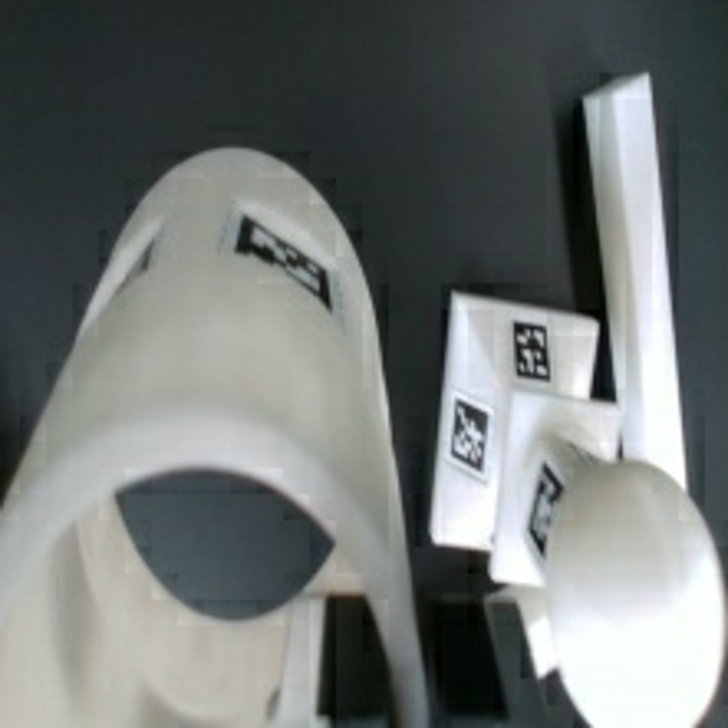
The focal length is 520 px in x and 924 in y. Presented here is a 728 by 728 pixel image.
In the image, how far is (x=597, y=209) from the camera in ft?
0.98

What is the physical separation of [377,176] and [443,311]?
5.8cm

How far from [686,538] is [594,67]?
0.17 m

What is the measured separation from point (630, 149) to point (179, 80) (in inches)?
9.22

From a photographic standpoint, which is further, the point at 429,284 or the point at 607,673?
the point at 429,284

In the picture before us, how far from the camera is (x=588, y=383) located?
0.29 metres

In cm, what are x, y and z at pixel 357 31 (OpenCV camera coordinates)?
(-0.3, -10.0, 27.6)

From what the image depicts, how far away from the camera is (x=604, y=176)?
28.7cm

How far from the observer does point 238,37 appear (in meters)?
0.27

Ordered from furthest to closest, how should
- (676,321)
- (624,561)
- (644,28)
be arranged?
(676,321) > (644,28) > (624,561)

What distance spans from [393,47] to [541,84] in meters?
0.09

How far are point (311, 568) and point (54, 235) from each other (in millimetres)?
172

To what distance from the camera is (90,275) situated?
27.7 centimetres

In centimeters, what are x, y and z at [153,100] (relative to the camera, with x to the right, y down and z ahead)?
(-10.9, -7.6, 26.9)

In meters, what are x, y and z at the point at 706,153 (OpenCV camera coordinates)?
(0.203, -0.070, 0.307)

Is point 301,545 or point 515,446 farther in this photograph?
point 301,545

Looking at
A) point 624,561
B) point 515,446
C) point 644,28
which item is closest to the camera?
point 624,561

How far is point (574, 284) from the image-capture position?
30.8 centimetres

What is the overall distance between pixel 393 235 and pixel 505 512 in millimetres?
104

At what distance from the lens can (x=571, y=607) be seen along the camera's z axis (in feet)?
0.65

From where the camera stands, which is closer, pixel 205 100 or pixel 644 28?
pixel 205 100

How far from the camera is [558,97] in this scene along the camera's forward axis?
293mm

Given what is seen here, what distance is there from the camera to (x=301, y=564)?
12.29 inches
